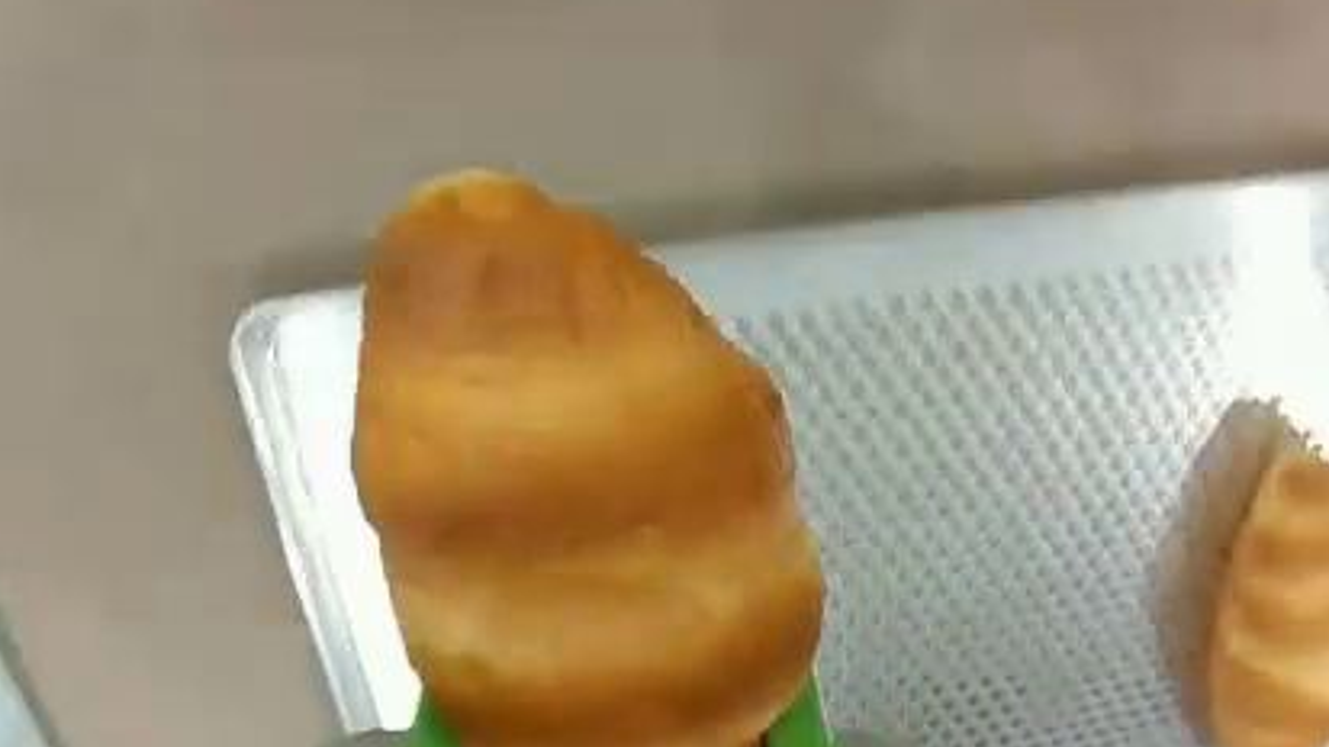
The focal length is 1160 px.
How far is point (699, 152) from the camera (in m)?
0.28
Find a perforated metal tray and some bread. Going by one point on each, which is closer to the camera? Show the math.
Perforated metal tray: pixel (1012, 381), depth: about 30.8 cm
Bread: pixel (574, 452), depth: about 10.3 cm
Depths: 10.3 < 30.8
Closer: bread
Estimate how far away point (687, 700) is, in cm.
10.4
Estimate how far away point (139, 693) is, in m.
0.35
